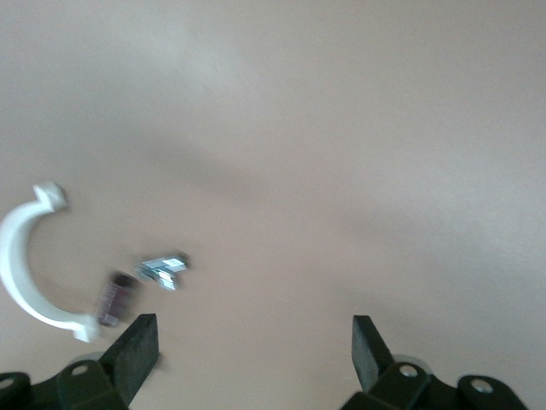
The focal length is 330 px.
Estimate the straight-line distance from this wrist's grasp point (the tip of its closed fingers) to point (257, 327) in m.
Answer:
0.257

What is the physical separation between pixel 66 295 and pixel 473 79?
543 millimetres

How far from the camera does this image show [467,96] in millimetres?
331

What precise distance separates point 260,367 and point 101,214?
0.275 metres

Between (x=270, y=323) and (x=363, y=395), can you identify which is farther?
(x=270, y=323)

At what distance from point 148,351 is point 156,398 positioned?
37.9 cm

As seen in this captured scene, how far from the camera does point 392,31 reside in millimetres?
328

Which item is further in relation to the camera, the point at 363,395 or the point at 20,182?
the point at 20,182

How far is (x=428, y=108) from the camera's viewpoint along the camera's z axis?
0.337 m

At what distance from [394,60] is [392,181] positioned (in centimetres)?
12.3

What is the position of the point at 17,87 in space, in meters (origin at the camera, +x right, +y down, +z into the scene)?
(-0.305, -0.143, 0.387)

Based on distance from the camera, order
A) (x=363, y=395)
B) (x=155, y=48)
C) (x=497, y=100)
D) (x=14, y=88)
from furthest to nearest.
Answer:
(x=14, y=88) → (x=155, y=48) → (x=497, y=100) → (x=363, y=395)

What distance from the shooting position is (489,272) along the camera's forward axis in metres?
0.360

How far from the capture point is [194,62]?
1.171 ft

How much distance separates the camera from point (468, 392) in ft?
0.309

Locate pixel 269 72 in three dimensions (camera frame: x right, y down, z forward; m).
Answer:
(-0.007, -0.145, 0.350)

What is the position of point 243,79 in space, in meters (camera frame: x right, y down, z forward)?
(-0.034, -0.139, 0.354)

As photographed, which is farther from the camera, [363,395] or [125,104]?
[125,104]

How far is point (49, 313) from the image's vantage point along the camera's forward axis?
1.398 ft

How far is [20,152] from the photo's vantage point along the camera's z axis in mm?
402

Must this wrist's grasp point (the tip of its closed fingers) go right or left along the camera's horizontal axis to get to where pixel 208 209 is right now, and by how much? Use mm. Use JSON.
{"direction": "left", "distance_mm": 68}

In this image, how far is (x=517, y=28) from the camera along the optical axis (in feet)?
1.033

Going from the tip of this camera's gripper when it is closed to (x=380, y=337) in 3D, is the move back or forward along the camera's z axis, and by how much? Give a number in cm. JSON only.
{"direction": "back", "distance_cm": 3.5}

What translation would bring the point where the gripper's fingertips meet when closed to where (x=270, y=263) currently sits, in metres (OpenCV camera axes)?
(0.004, 0.002, 0.225)

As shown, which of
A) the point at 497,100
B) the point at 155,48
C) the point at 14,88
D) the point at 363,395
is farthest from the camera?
the point at 14,88

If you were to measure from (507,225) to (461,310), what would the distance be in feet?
0.347

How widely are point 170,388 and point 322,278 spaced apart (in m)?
0.258
